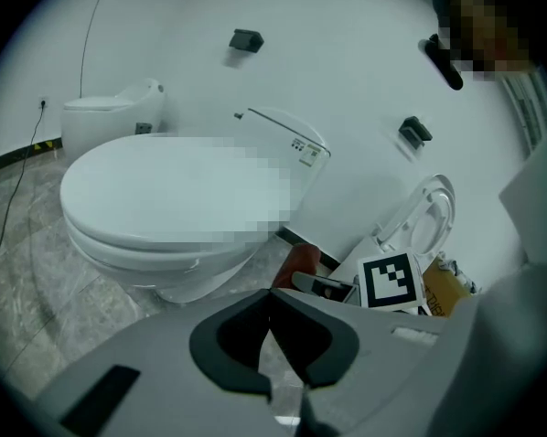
farther from lens, point [228, 289] or point [318, 190]	point [318, 190]
camera range to point [219, 311]	0.068 m
point [179, 118] distance to camera	0.803 m
less depth (point [232, 133] vs point [260, 306])	point [260, 306]
distance from camera to point [307, 183]	0.473 m
real distance point [228, 289] to point [307, 183]	0.523 m
